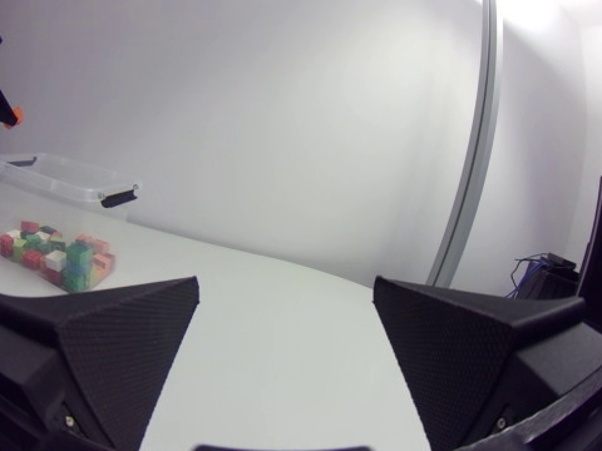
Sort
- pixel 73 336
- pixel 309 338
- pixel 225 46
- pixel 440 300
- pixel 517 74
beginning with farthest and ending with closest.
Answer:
pixel 517 74
pixel 225 46
pixel 309 338
pixel 440 300
pixel 73 336

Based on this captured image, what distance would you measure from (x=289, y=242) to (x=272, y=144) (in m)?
0.286

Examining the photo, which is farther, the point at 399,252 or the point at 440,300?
the point at 399,252

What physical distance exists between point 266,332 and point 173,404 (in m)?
0.217

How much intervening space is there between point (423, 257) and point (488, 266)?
37.1 centimetres

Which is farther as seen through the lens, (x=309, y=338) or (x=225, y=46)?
(x=225, y=46)

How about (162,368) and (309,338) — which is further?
(309,338)

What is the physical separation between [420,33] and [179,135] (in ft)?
2.790

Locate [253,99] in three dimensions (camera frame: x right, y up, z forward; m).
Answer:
(-0.127, 0.344, 0.720)

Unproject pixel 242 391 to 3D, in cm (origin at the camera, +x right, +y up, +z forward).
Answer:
(-6.8, -20.2, 29.9)

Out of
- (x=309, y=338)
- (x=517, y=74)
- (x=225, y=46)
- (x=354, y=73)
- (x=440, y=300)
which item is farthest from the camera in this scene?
(x=517, y=74)

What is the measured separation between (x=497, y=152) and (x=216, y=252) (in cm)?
106.0

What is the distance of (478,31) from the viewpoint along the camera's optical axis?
774 mm

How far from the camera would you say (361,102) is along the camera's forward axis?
0.774 m

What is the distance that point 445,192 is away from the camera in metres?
0.900

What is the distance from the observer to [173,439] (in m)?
0.197

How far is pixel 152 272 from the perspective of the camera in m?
0.503

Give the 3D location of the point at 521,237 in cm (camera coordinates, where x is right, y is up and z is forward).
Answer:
(101.0, -6.9, 102.3)

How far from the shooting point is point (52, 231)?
11.73 inches

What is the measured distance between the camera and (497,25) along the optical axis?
19.90 inches

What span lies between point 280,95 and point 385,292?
744 mm

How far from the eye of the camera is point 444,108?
826 millimetres

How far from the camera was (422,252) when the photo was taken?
0.938 m
